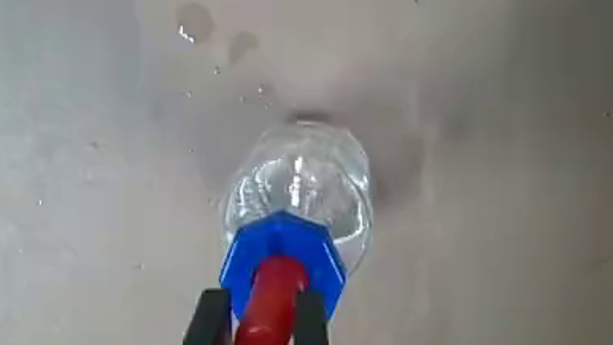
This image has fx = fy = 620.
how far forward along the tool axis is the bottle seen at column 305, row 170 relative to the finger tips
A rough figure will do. ~3 inches
